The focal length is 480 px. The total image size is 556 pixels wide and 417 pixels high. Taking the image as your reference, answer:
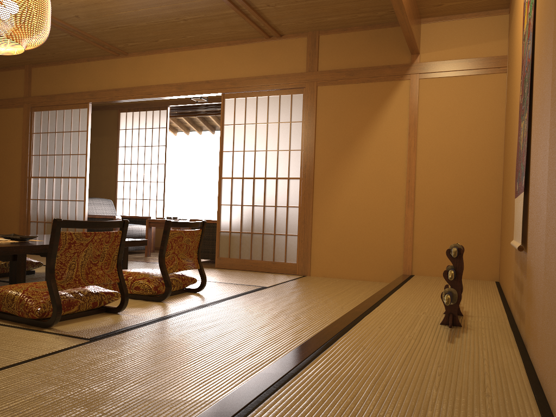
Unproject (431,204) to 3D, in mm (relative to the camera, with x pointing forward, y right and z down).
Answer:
(4470, 1429, -127)

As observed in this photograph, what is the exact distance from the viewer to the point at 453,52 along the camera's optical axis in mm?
4415

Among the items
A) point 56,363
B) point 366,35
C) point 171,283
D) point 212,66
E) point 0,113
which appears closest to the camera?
point 56,363

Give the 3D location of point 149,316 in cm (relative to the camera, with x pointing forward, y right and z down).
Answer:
(274, -73, 56)

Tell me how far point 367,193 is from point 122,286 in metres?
2.71

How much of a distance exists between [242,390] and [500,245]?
3502 millimetres

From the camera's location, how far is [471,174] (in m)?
4.34

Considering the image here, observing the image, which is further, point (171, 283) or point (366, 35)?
point (366, 35)

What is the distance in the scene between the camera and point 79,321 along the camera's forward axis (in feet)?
8.41

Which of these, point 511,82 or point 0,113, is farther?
point 0,113

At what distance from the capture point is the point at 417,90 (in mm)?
4518

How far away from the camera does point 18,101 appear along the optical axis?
256 inches

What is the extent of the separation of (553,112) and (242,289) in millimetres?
2800

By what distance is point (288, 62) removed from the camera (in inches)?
198

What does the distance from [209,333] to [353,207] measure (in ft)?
8.76

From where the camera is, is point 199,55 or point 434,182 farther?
point 199,55

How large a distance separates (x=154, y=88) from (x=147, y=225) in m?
1.79

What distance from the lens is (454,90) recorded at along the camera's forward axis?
441 cm

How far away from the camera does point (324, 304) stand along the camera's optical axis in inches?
131

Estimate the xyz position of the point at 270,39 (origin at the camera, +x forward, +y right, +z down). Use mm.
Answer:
(5104, -83, -1895)

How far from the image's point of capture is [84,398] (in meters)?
1.52

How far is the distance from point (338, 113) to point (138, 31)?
2300 millimetres

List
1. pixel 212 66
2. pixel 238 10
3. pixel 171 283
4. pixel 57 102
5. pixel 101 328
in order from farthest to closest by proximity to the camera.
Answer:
pixel 57 102, pixel 212 66, pixel 238 10, pixel 171 283, pixel 101 328
